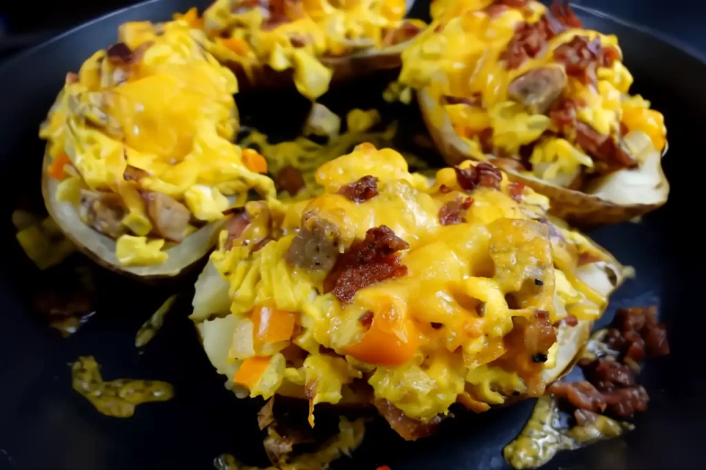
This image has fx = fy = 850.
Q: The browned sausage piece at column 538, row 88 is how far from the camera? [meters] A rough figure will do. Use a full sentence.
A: The browned sausage piece at column 538, row 88 sits 0.27 m from the camera.
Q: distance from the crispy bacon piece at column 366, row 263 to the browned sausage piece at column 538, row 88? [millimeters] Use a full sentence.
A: The Euclidean distance from the crispy bacon piece at column 366, row 263 to the browned sausage piece at column 538, row 88 measures 92 mm.
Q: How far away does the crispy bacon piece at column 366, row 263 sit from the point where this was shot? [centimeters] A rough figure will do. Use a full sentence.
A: Along the camera's viewing axis, the crispy bacon piece at column 366, row 263 is 22 cm out.
